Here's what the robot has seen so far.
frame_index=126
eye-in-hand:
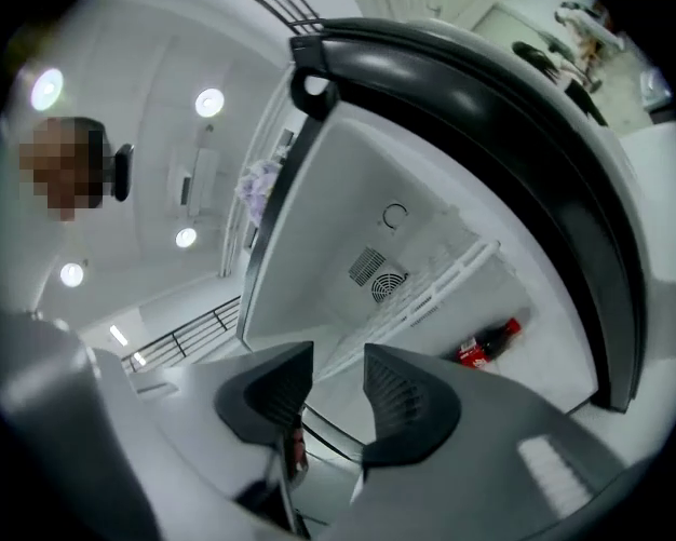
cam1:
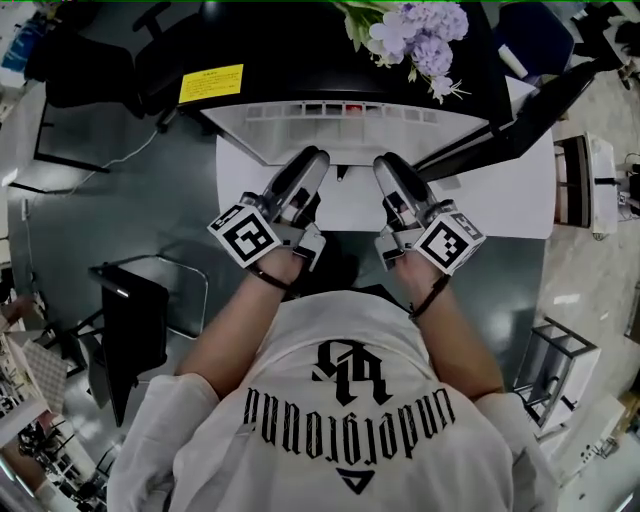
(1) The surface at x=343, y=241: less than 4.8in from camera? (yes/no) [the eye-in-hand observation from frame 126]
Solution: no
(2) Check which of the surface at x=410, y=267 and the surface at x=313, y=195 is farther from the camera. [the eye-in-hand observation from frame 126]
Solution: The surface at x=410, y=267 lies farther out.
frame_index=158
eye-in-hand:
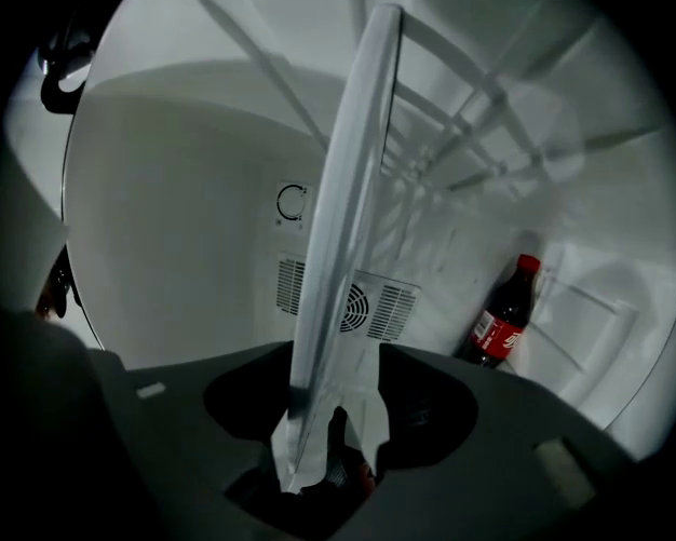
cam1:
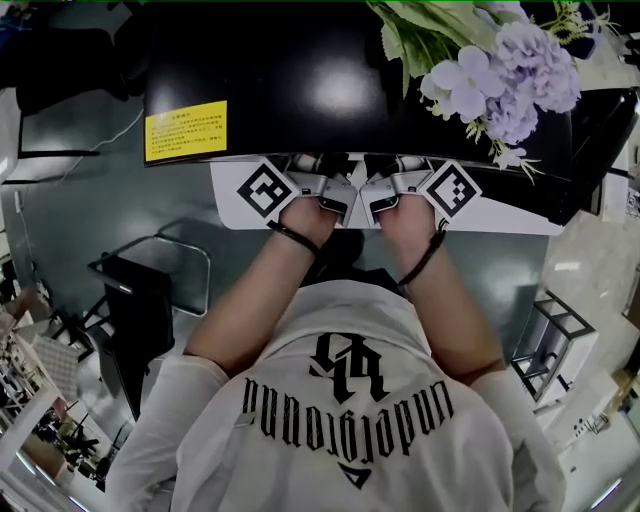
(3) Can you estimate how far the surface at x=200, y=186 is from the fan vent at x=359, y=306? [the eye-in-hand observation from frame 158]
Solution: Approximately 8.2in.
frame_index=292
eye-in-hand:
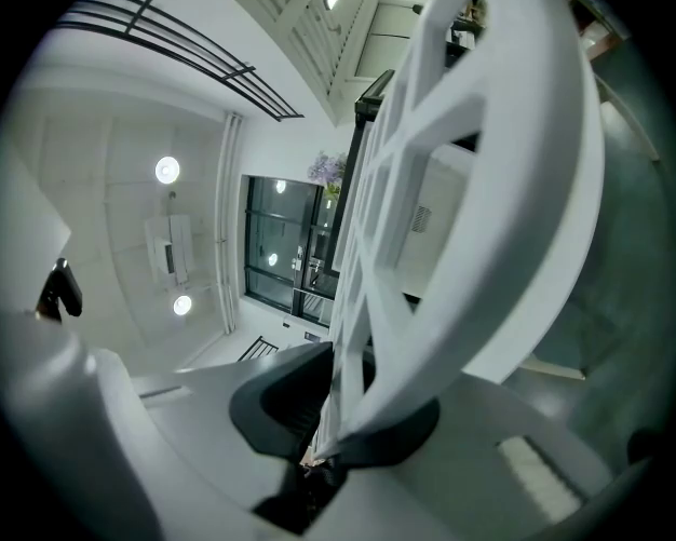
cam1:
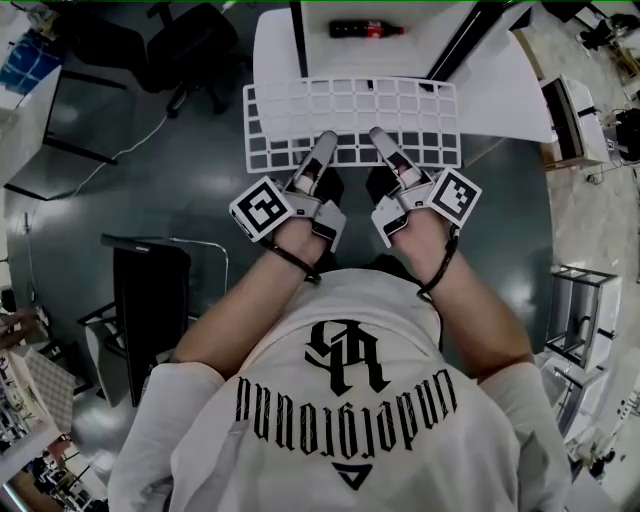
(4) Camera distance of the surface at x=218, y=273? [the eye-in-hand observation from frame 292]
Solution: Somewhere near 132.7in.
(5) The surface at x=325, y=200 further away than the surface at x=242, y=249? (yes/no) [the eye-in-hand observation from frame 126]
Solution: no
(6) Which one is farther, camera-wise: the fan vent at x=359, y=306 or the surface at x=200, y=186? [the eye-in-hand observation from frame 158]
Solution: The fan vent at x=359, y=306, by depth.
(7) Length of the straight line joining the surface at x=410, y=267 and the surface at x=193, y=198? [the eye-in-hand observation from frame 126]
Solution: approx 163.9in
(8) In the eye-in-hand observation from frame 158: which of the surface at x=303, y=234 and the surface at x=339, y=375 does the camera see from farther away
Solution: Farther: the surface at x=339, y=375
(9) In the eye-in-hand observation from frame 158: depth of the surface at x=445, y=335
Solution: 7.4in or so.
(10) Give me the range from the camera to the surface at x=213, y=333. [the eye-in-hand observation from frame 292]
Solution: About 149.9in from the camera.
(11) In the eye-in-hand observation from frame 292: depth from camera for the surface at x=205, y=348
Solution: Around 132.9in.
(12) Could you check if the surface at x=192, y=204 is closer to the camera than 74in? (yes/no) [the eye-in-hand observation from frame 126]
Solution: no
